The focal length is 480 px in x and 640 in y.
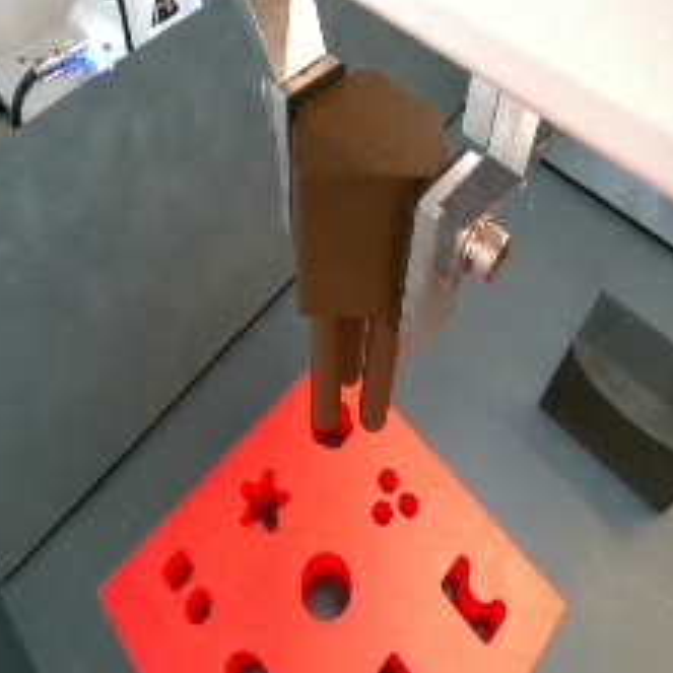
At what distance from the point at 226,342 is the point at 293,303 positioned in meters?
0.076

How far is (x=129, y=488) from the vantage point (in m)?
0.405

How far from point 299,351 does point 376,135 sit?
13.50 inches

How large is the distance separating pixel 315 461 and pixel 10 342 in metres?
0.246

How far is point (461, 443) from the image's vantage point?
427 mm

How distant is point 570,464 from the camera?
418 mm

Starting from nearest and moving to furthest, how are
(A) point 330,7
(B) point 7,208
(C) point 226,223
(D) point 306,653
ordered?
(D) point 306,653 < (B) point 7,208 < (C) point 226,223 < (A) point 330,7

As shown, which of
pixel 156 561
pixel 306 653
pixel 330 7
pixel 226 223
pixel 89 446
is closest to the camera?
pixel 306 653

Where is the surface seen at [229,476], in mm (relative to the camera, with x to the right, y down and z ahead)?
(-81, 80, 358)

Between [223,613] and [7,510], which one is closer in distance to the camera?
[223,613]

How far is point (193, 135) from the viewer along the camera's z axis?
43.9 cm

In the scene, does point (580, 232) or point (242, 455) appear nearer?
point (242, 455)

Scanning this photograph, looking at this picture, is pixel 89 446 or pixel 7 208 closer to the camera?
pixel 7 208

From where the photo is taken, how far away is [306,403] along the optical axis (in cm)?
38.7

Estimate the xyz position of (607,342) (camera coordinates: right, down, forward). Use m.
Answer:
(0.261, 0.005, 0.460)

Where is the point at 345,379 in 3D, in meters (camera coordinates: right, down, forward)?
(0.004, 0.013, 0.200)

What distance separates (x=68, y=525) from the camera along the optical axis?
390 mm

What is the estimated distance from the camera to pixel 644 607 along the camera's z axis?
36.5 centimetres

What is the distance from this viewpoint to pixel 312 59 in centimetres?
14.1

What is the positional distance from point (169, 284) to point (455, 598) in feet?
1.027

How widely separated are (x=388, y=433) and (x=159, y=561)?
182 mm

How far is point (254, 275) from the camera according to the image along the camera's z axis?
0.476 metres

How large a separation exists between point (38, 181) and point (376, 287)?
1.127 ft
